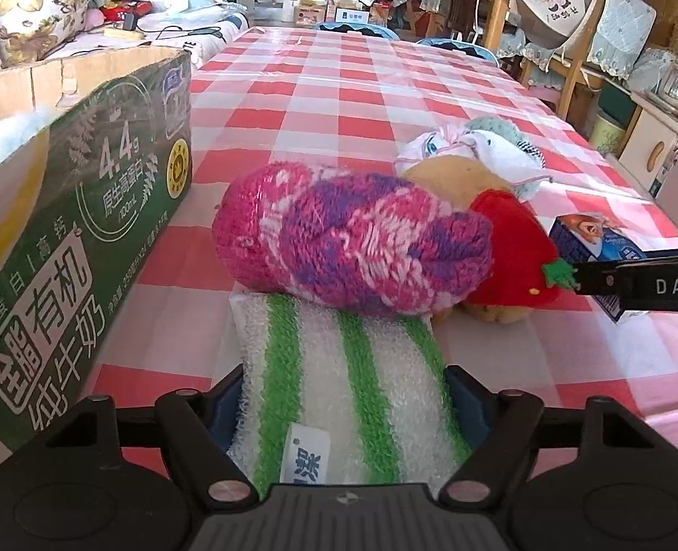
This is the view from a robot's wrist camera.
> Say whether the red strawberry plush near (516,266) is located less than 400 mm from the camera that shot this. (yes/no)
Yes.
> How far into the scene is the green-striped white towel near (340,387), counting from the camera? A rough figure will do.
~136 mm.
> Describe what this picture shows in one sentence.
A black gripper is at a table with a red-and-white checked cloth, where a striped cloth, a pink and purple knitted item, some soft toys and a green milk box are gathered.
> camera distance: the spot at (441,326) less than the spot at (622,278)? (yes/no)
No.
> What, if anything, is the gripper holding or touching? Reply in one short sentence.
It has a white cloth with green stripes between its jaws.
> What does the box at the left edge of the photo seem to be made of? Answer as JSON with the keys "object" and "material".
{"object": "box", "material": "cardboard"}
